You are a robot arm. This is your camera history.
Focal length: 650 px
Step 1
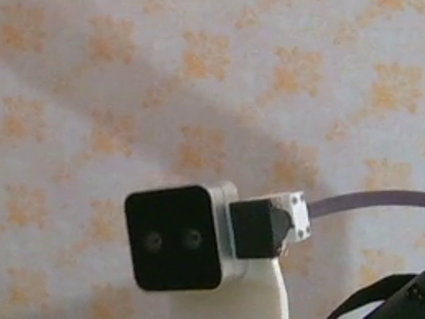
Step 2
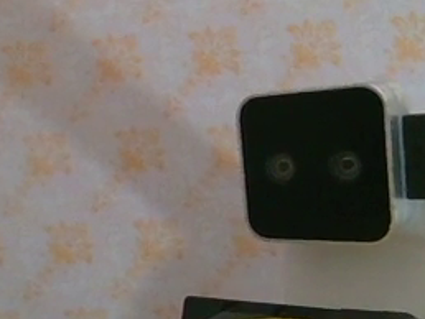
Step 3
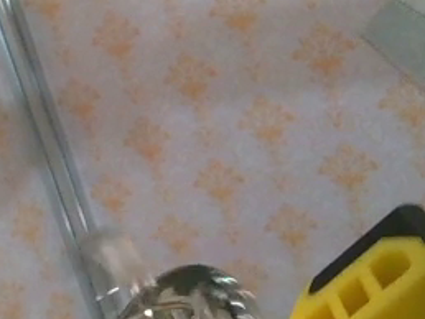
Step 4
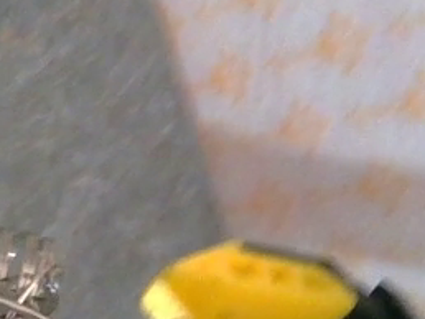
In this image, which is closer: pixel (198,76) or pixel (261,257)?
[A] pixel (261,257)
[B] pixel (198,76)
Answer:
A
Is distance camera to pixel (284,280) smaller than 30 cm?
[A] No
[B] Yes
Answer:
B
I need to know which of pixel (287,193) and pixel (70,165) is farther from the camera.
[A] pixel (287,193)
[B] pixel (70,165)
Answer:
A
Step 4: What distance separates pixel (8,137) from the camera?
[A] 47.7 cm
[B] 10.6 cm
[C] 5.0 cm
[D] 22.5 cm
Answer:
A
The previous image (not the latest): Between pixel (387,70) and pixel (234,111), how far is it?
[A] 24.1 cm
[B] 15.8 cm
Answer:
B
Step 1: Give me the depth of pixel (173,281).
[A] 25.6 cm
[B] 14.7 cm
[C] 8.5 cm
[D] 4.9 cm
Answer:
A
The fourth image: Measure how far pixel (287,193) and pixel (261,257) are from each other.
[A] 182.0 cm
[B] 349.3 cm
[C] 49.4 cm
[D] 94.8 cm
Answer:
C
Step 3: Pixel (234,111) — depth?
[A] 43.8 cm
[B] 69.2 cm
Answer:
B
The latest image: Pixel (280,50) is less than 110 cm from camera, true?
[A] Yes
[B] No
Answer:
A
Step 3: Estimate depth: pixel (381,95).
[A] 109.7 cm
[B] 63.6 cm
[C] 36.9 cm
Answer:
B
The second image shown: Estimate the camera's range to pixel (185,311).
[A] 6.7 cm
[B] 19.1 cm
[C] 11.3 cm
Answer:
B
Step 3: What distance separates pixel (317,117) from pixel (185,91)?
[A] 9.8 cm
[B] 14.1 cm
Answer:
B
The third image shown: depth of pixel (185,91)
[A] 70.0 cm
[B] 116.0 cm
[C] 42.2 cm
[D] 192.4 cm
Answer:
A
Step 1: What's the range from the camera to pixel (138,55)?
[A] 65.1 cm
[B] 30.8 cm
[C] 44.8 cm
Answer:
A
